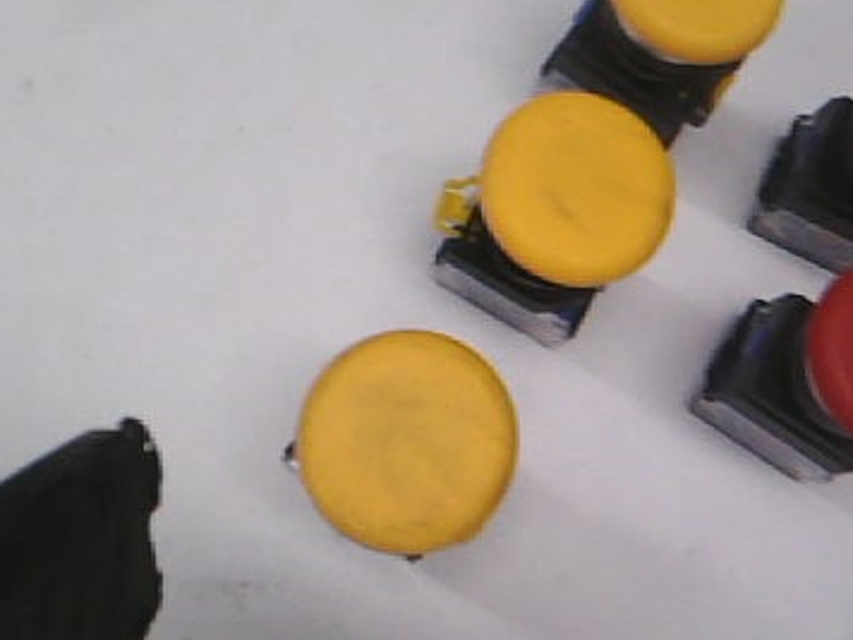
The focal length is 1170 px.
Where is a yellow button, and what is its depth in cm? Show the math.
Position in the image: (410, 425)
Opposite edges: (358, 540), (456, 343)
Size in the image = √((456 - 358)² + (540 - 343)²) = 220 px
Actual size ≈ 3.7 cm
Distance = focal length · actual size / size in the image = 1170 · 3.7 / 220 = 19.7 cm
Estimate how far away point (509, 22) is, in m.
0.306
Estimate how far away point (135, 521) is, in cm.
9.3
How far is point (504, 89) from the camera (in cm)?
30.2
